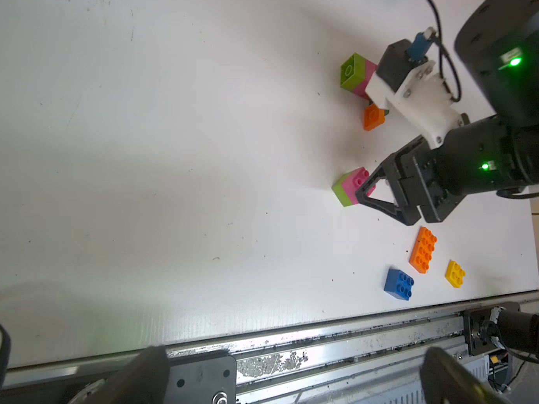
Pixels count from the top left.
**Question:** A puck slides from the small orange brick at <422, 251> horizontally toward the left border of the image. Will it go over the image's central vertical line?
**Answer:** yes

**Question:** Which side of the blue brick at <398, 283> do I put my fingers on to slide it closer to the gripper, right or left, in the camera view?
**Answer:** right

